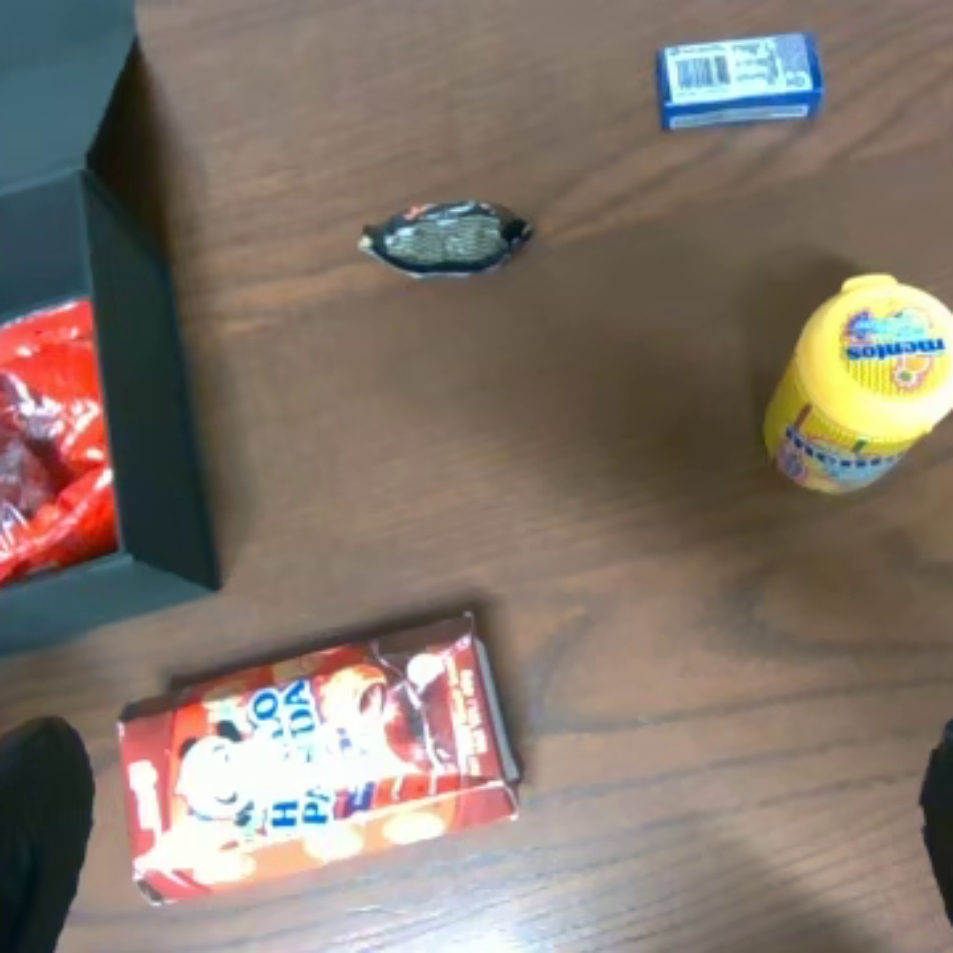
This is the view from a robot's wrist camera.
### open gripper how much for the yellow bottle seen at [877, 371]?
I'd say 0.054 m.

